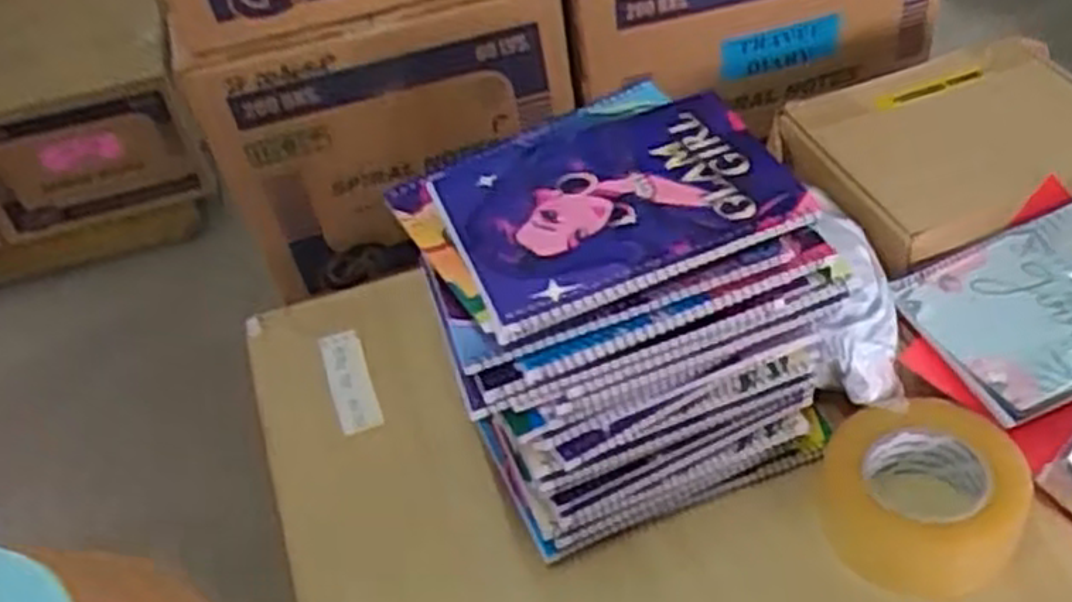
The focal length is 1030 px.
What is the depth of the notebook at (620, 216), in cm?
61.7
